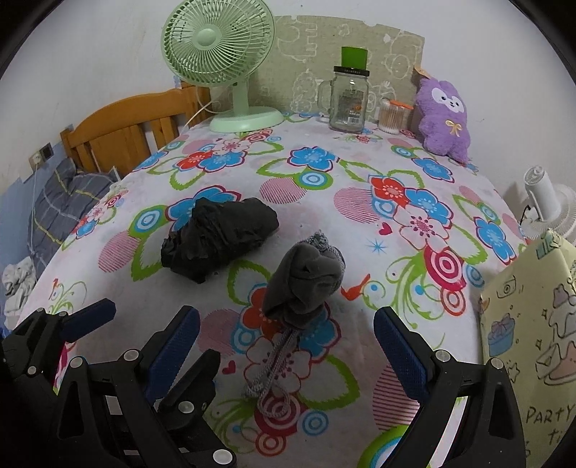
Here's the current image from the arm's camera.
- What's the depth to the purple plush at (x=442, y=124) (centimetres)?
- About 32.0 centimetres.
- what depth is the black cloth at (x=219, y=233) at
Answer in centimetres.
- 15.9 centimetres from the camera.
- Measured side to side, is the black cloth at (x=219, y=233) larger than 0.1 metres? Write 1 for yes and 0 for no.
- 0
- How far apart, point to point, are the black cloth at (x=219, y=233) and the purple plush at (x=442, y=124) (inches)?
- Around 18.7 inches.
